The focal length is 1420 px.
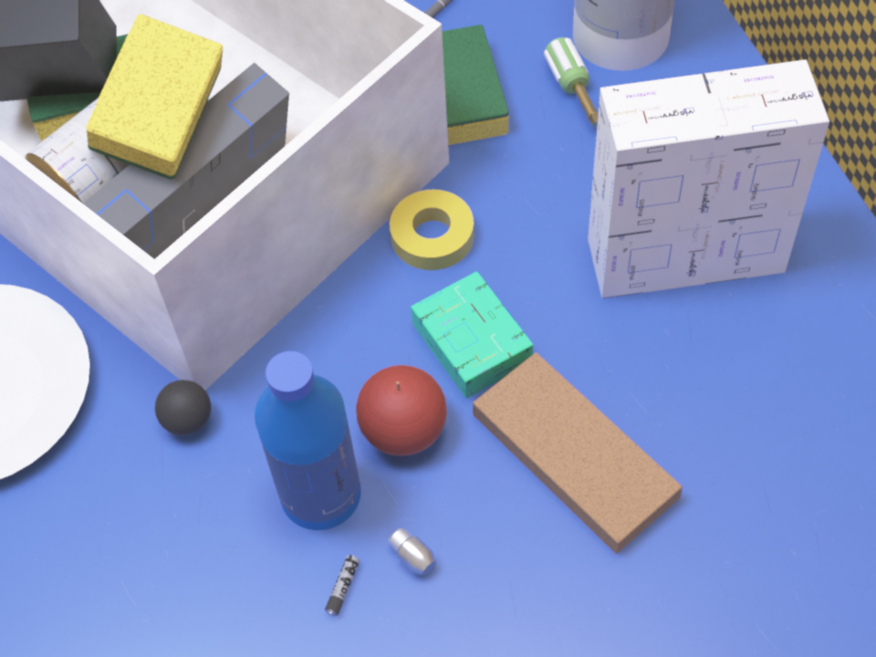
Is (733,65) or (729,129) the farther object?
(733,65)

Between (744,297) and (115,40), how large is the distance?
0.584m

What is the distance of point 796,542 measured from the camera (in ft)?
3.393

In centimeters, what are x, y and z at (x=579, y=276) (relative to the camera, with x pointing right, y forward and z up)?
(11.6, 116.4, 4.2)

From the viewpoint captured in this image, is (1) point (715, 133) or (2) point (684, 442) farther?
(2) point (684, 442)

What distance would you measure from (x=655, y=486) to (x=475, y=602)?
6.13 inches

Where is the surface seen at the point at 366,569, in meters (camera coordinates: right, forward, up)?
(-0.052, 1.037, -0.176)

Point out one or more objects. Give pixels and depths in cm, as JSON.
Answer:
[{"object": "box", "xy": [703, 176], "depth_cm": 103.1}, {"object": "sponge", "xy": [472, 87], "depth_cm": 123.7}]

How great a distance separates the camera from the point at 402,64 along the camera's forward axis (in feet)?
3.534

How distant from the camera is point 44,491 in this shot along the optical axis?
1.081 m

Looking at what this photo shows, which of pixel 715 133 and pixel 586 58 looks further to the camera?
pixel 586 58

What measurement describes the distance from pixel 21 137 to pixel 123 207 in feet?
0.731

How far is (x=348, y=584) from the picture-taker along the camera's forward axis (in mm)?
1023

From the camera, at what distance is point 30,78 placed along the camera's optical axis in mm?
1202

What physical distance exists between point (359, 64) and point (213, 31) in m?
0.193

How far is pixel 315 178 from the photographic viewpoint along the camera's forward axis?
1.071 metres

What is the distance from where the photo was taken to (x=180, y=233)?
1183 mm

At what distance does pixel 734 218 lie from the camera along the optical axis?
108.2cm
